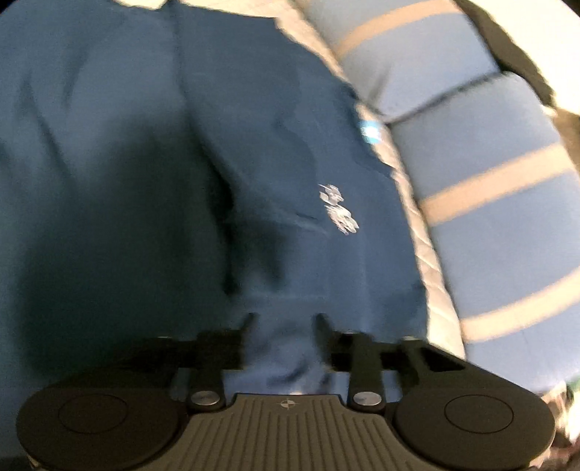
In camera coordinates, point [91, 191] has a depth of 16.1 cm.
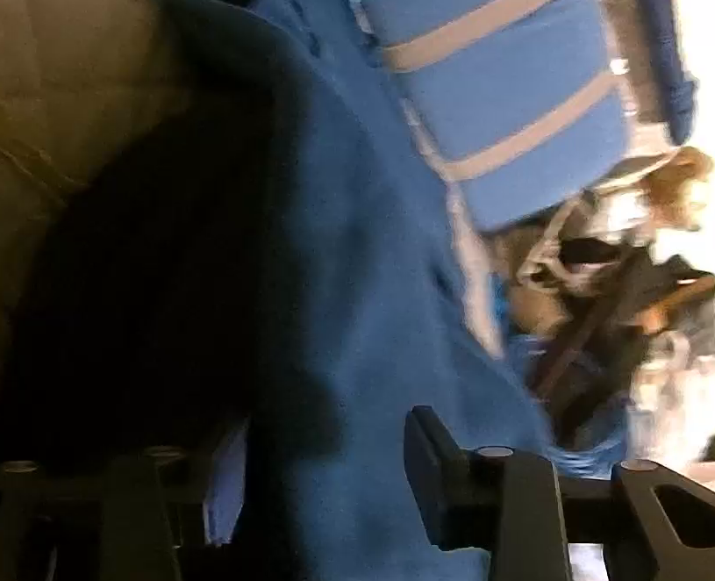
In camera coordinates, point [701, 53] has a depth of 117.8 cm.
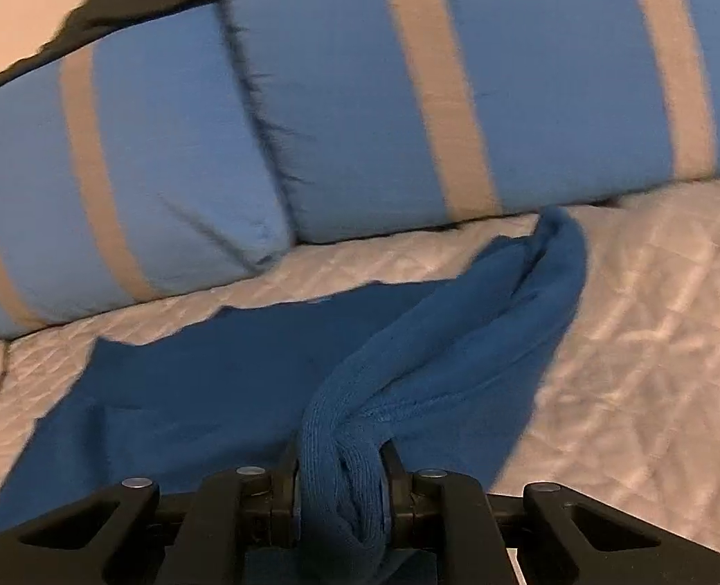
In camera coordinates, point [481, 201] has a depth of 46.7 cm.
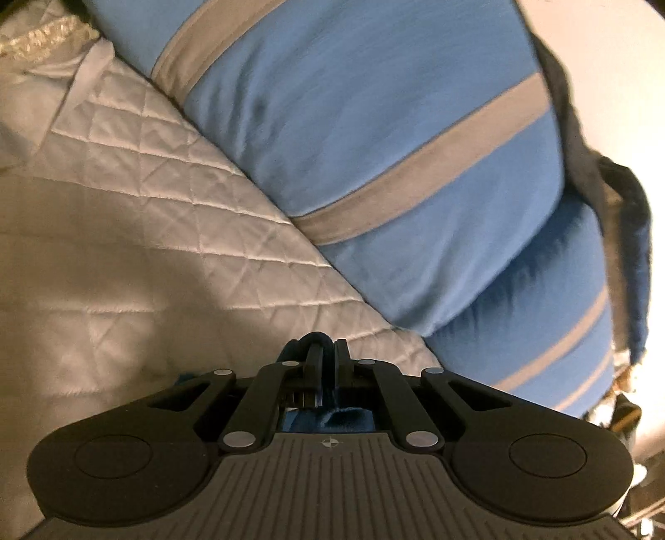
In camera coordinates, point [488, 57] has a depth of 19.3 cm.
